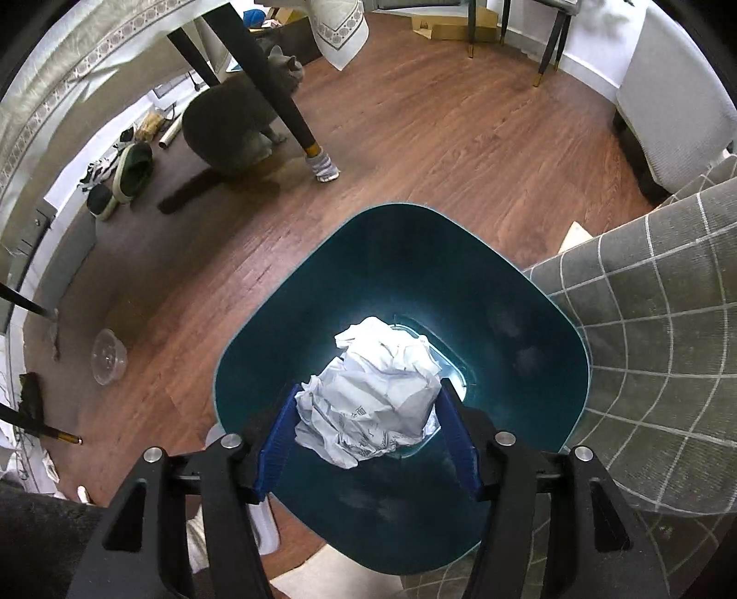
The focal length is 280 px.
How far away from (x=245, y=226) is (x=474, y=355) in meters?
0.518

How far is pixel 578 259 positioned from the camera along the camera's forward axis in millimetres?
153

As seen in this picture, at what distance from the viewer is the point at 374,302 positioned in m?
0.352

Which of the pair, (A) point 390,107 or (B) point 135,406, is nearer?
(B) point 135,406

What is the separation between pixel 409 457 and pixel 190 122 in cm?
78.6

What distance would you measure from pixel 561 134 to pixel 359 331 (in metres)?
0.925

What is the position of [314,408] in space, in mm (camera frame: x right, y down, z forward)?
(-21, 38, 104)

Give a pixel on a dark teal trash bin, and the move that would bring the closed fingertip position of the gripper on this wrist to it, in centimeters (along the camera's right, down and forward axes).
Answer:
(530,323), offset (13.2, -2.6, 7.6)

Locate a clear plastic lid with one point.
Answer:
(109,362)

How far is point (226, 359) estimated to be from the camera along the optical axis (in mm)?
179

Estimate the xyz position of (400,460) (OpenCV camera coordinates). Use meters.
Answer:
(0.046, 0.213, 0.361)

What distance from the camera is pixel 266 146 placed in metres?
0.604

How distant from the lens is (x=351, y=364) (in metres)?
0.112

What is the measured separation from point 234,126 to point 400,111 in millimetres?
440

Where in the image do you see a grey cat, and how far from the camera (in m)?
(234, 125), 0.488 m

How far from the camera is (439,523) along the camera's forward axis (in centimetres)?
17.8

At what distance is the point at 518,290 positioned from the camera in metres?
0.190

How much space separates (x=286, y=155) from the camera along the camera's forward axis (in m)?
0.616

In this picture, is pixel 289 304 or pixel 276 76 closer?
pixel 289 304

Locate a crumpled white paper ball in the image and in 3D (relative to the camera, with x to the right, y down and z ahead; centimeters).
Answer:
(373, 392), at (0.2, 3.0, 10.2)

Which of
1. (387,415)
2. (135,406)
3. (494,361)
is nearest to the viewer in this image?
(387,415)
